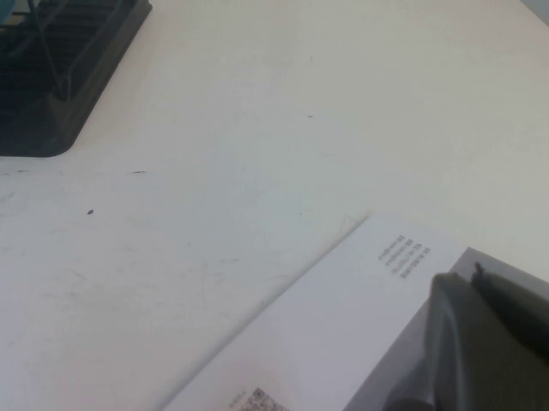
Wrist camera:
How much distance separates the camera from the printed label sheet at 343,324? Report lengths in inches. 10.4 inches
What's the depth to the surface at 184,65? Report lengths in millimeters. 495 millimeters
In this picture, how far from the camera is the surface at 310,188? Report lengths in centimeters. 35.2 centimeters
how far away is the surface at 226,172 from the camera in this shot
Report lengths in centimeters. 36.7 centimeters
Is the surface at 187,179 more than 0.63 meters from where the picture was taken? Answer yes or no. No
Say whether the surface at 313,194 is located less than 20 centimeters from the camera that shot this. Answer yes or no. No
